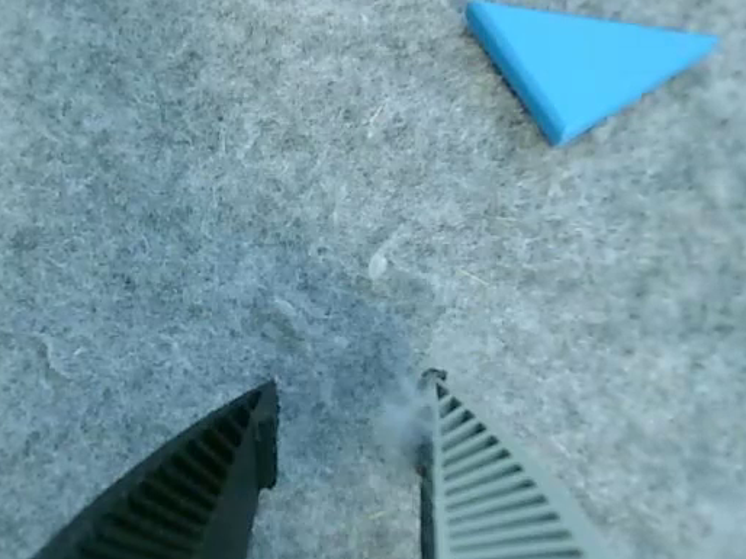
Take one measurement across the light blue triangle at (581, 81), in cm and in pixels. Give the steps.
Physical span: about 2.4 cm
Edges: (573, 138), (591, 18)
Span in the image = sqrt((591 - 573)^2 + (138 - 18)^2) = 121 px
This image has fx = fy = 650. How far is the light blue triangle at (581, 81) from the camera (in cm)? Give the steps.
Distance from the camera = focal length * physical span / span in the image = 650 * 2.4 / 121 = 12.9 cm
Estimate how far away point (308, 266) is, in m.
0.139
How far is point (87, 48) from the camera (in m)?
0.151
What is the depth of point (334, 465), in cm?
13.4
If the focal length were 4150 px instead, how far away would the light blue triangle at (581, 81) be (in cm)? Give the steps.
Distance from the camera = focal length * physical span / span in the image = 4150 * 2.4 / 121 = 82.3 cm
